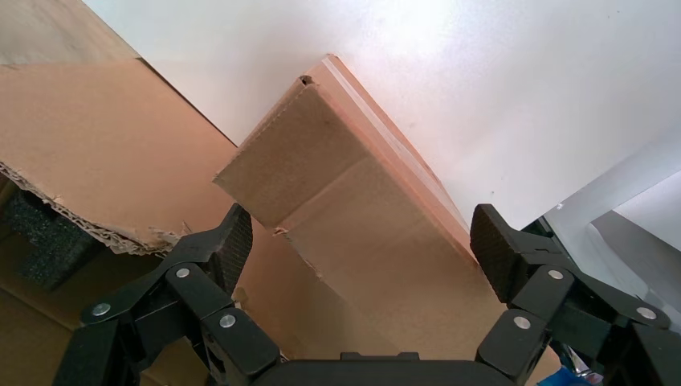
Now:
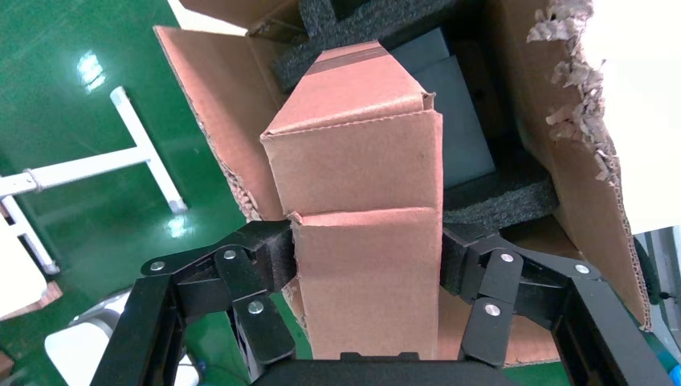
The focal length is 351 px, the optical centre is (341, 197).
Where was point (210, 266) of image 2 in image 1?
on the gripper
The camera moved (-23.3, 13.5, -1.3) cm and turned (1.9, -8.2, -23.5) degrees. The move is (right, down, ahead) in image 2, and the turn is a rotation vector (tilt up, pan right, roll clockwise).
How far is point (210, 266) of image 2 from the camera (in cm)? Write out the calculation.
Same point in image 1: it moves with the camera, so can't triangulate
Depth by eye ≈ 11.9 cm
